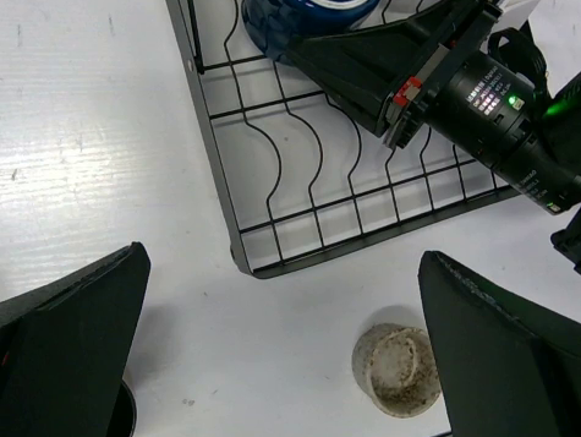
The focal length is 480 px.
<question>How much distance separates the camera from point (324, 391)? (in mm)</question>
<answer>409 mm from the camera.</answer>
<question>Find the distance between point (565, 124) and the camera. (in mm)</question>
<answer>I'd say 243 mm.</answer>
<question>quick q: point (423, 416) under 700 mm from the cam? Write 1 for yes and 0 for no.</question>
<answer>1</answer>
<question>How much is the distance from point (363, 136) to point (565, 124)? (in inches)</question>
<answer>Best guess: 7.6 in.</answer>
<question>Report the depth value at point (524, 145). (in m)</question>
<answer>About 0.277 m from the camera.</answer>
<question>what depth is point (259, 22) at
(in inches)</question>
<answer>It's roughly 13.4 in from the lens.</answer>
